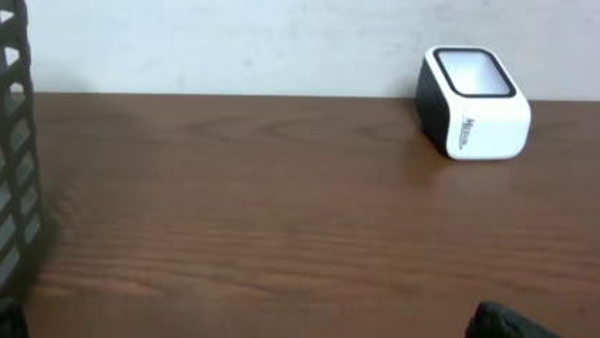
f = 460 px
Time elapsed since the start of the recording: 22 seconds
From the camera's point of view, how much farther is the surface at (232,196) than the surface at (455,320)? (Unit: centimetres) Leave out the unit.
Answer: 9.2
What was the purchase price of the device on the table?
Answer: The photo cannot show that.
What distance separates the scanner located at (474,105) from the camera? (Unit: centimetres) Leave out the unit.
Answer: 47.6
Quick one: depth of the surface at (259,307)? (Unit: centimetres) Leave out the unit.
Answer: 31.5
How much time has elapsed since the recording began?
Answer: 22 seconds have elapsed since the recording began.
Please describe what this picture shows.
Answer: A small white and black device rests on a brown wood-grain surface against a pale wall, with part of a dark perforated object at the left edge.
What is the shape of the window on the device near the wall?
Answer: The window is roughly square with rounded corners.
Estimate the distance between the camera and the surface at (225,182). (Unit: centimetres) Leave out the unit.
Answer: 43.6
